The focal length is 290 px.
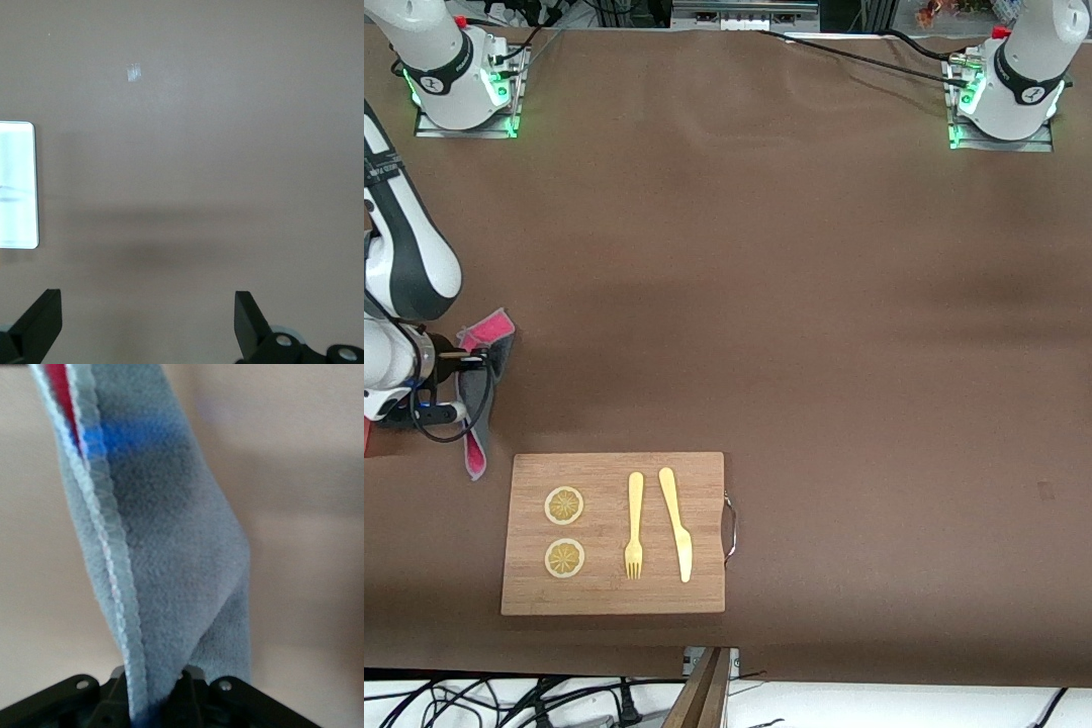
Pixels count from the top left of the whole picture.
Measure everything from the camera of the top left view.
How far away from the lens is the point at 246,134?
21.82 inches

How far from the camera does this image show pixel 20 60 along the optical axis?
0.511 meters

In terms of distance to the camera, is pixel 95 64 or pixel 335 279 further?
pixel 335 279

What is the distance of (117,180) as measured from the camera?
0.551 metres

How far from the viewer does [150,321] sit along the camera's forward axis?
0.594 m

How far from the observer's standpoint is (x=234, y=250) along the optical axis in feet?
1.915

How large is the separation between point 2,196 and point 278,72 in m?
0.562

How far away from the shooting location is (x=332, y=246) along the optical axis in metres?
0.595

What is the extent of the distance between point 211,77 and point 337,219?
0.368 metres

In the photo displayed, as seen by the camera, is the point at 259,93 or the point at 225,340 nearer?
the point at 259,93

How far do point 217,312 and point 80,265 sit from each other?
0.293m

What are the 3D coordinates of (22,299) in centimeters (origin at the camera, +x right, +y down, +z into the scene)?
(-32.2, 23.7, 57.1)

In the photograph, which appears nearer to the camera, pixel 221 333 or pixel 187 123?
pixel 187 123

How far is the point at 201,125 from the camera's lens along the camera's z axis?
547 millimetres

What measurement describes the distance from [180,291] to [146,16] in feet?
1.706

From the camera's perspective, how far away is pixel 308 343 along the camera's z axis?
62.1 centimetres

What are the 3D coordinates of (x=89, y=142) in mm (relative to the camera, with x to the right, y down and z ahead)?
(-171, -72, 538)
